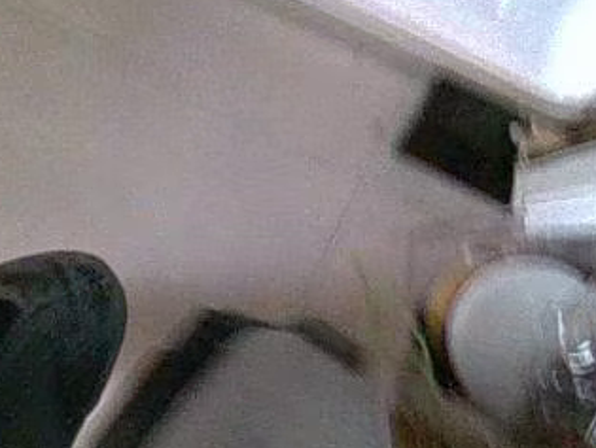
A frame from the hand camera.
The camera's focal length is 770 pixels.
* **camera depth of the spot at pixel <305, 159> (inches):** 23.2
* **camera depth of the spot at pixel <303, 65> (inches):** 22.9
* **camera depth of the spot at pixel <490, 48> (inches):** 19.5
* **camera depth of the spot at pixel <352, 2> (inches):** 20.2
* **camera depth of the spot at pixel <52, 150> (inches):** 22.9
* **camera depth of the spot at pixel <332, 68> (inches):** 22.8
